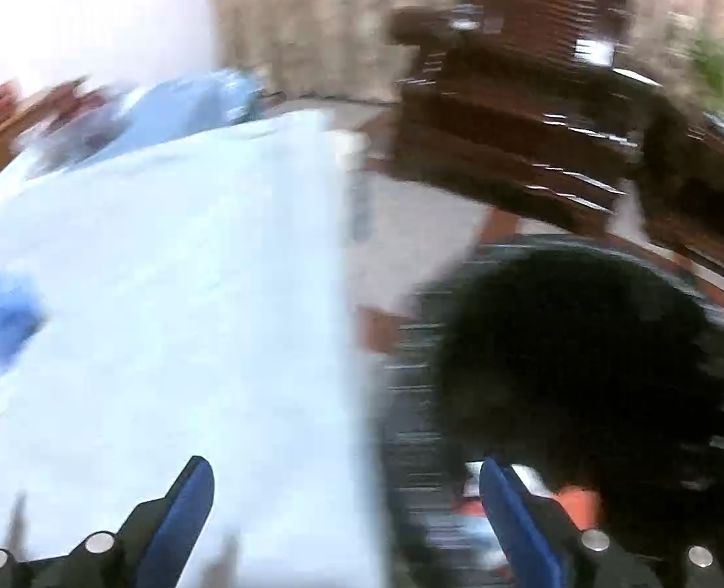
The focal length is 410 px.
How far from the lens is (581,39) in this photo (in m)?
1.232

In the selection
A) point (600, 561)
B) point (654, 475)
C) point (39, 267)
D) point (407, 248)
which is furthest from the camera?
point (407, 248)

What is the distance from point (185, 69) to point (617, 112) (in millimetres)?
2273

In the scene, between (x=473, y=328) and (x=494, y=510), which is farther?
(x=473, y=328)

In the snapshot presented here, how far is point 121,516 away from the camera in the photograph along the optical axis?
18.4cm

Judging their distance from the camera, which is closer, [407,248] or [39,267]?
[39,267]

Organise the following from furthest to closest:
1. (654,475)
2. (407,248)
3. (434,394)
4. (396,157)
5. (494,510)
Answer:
(396,157) > (407,248) > (654,475) > (434,394) > (494,510)

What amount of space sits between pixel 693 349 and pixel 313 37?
233.3 cm

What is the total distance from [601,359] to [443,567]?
0.932 ft

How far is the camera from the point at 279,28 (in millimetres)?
1977

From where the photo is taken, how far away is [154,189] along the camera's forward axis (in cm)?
44.9

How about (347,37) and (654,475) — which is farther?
(347,37)

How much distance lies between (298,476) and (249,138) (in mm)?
448

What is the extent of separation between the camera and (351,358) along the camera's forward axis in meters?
0.258

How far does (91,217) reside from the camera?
428mm

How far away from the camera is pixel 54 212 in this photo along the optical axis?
1.494 feet

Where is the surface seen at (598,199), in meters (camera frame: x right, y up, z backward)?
(0.730, 0.315, -1.091)

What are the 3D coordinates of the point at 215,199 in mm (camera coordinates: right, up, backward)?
(-159, 107, -417)

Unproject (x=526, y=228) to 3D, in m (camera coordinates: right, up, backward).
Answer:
(0.533, 0.225, -1.237)

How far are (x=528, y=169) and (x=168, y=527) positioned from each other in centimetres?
130.7

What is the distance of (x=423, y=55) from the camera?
118.2 centimetres

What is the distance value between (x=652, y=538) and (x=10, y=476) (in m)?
0.568

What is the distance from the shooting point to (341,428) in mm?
222
